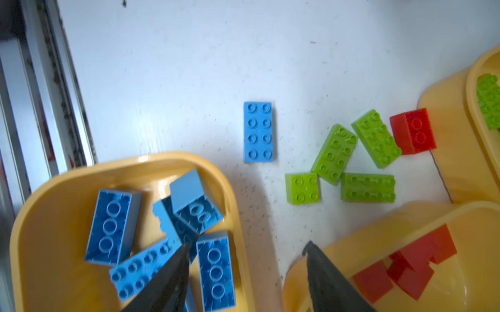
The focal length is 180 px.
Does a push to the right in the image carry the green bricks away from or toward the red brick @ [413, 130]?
toward

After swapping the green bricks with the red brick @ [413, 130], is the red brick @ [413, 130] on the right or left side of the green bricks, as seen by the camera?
left

